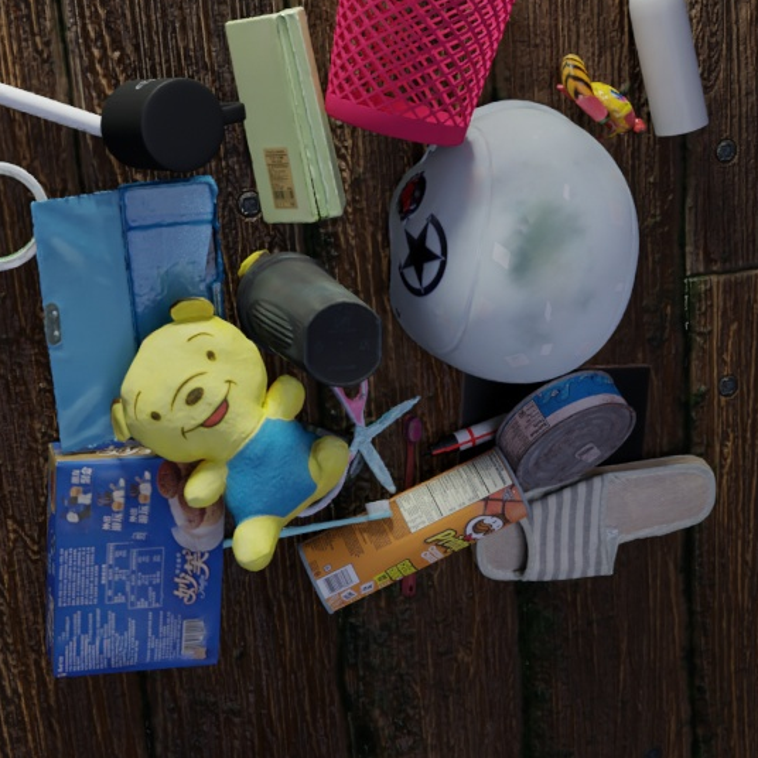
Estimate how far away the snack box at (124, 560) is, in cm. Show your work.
Edge pixels: (134, 448), (134, 671)
Real size parallel to the image plane ~ 20.6 cm
Apparent size = 671 - 448 = 223 px
Focal length ~ 1300 px
Distance from the camera = focal length * real size / apparent size = 1300 * 20.6 / 223 = 120.1 cm
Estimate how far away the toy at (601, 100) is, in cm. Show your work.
Edge pixels: (561, 60), (644, 132)
Real size parallel to the image plane ~ 10.4 cm
Apparent size = sqrt((644 - 561)**2 + (132 - 60)**2) = 110 px
Distance from the camera = focal length * real size / apparent size = 1300 * 10.4 / 110 = 122.9 cm
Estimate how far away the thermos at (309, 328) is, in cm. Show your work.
Edge pixels: (242, 264), (372, 373)
Real size parallel to the image plane ~ 14.7 cm
Apparent size = sqrt((372 - 242)**2 + (373 - 264)**2) = 170 px
Distance from the camera = focal length * real size / apparent size = 1300 * 14.7 / 170 = 112.4 cm
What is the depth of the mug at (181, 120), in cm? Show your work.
Edge pixels: (99, 117), (244, 117)
Real size parallel to the image plane ~ 12.5 cm
Apparent size = 244 - 99 = 145 px
Distance from the camera = focal length * real size / apparent size = 1300 * 12.5 / 145 = 112.1 cm
